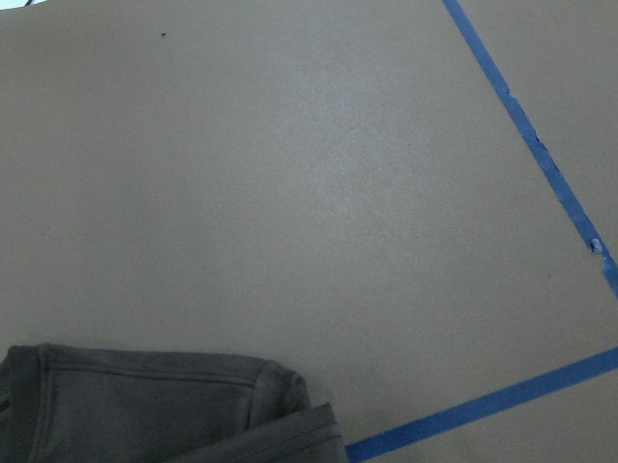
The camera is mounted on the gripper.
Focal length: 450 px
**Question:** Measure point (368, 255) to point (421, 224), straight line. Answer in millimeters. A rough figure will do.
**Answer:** around 39 millimetres

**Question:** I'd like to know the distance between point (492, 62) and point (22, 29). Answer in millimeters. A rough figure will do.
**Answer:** around 372 millimetres

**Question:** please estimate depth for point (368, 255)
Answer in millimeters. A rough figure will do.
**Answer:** around 277 millimetres

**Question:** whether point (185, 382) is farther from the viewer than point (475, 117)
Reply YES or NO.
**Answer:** NO

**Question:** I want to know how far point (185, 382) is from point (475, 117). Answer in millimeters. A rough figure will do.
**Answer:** around 250 millimetres

